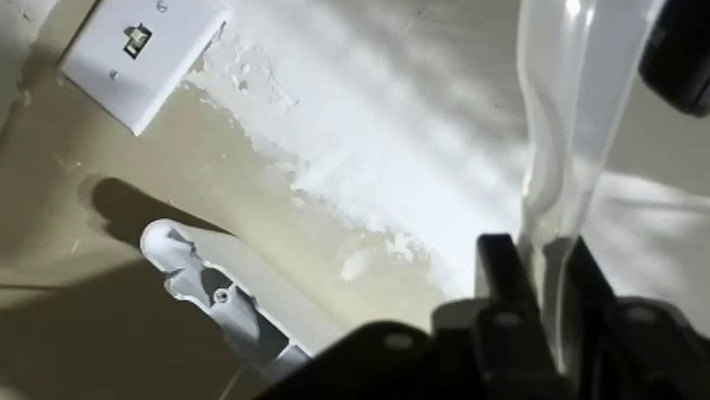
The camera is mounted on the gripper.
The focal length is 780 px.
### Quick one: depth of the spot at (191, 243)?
48.0cm

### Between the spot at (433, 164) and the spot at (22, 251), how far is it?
31.3cm

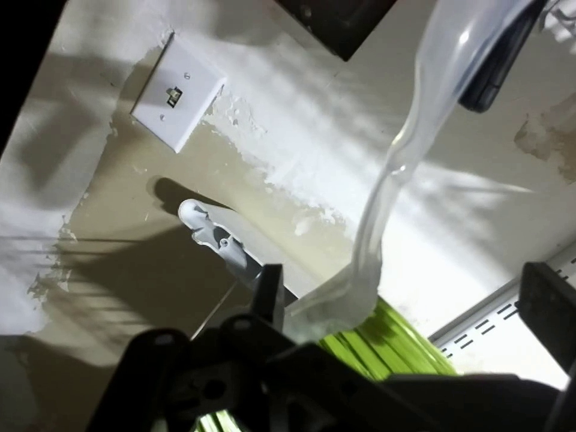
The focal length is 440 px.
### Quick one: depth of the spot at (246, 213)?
53.5cm

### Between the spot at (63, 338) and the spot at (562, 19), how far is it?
77.1cm

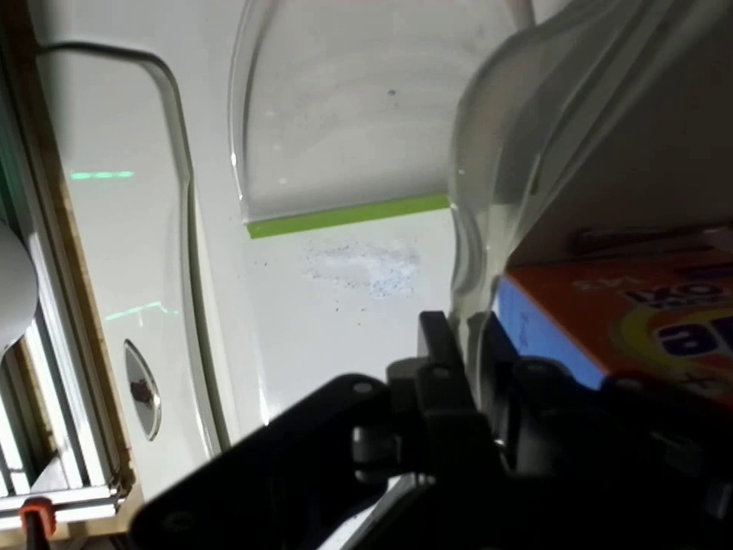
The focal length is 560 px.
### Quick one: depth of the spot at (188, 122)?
37.9cm

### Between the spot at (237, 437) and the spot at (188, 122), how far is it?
25.4cm

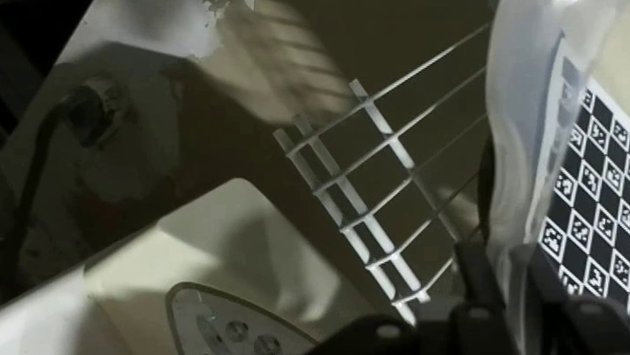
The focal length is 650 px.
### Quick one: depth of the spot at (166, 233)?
51.4cm

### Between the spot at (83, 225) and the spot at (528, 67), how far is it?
116.2cm

